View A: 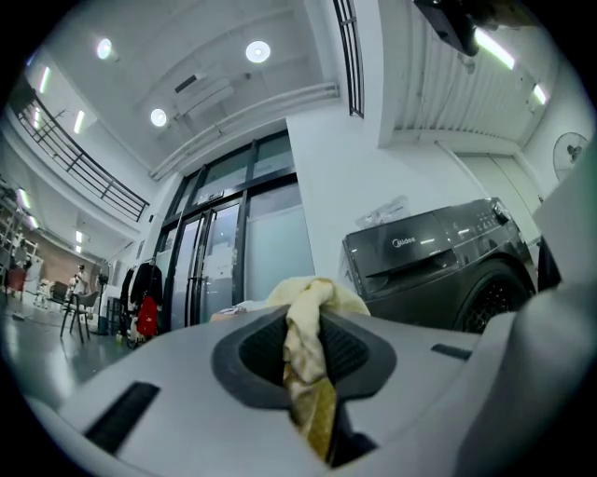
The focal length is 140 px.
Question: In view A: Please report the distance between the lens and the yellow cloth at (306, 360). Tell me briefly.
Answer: Roughly 85 mm from the viewpoint.

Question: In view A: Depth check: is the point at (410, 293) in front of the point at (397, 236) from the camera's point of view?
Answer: Yep.

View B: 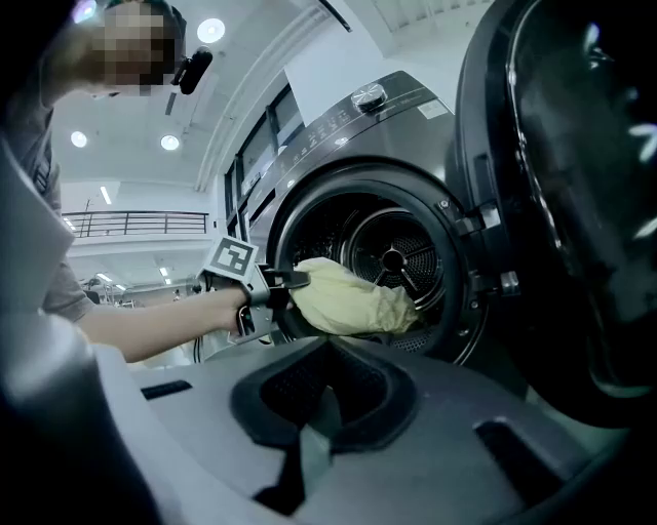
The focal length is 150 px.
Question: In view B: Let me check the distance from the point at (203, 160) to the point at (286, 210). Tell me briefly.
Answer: Somewhere around 6043 mm.

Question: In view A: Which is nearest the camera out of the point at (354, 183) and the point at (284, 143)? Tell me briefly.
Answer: The point at (354, 183), it seems.

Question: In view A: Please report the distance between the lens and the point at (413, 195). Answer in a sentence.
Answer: I'd say 1185 mm.

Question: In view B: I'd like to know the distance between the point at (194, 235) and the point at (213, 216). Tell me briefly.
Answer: Estimated: 877 mm.

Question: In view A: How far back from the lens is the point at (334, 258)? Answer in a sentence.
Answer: The depth is 1125 mm.

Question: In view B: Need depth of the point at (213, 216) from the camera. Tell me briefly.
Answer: Maybe 3940 mm.

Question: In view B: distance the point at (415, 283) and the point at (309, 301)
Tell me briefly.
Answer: Best guess: 524 mm.

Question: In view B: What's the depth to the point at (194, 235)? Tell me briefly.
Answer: Somewhere near 3866 mm.

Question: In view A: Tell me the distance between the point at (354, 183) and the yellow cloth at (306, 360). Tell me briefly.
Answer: approx 1588 mm

